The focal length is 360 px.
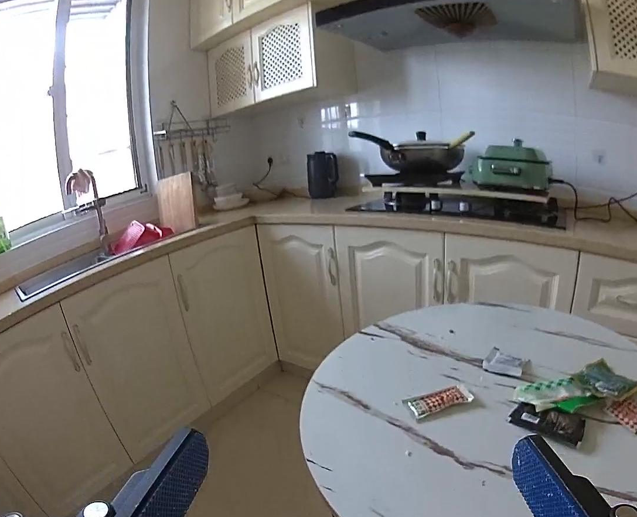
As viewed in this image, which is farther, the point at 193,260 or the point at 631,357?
the point at 193,260

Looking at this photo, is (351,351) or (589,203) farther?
(589,203)

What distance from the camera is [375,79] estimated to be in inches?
66.30

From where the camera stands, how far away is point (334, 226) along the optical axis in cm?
136.9

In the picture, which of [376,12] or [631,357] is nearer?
[631,357]

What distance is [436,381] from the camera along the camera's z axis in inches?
16.42

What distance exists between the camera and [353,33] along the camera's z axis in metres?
1.355

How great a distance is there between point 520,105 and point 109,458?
6.669 feet

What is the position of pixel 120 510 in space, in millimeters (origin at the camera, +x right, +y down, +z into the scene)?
(-48, 54, 65)

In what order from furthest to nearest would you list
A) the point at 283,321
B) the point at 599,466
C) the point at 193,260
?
the point at 283,321, the point at 193,260, the point at 599,466

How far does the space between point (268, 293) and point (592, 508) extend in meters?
1.655

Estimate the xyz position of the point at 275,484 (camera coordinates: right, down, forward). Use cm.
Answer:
(-15.8, 73.1, 110.5)

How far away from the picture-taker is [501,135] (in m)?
1.407

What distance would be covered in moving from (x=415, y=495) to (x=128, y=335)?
1.133 metres

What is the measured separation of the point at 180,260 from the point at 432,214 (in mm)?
863

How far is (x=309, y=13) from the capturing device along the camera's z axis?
57.87 inches

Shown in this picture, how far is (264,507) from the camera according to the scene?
1.014 meters

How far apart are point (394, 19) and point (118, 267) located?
125.5cm

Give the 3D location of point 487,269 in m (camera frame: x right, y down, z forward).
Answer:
(0.496, 0.020, 1.062)

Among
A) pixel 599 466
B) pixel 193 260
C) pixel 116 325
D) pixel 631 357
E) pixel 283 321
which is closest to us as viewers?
pixel 599 466

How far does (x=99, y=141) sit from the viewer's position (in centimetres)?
160.5

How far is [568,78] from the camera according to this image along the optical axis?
1167 mm

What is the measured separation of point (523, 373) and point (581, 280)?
2.242ft
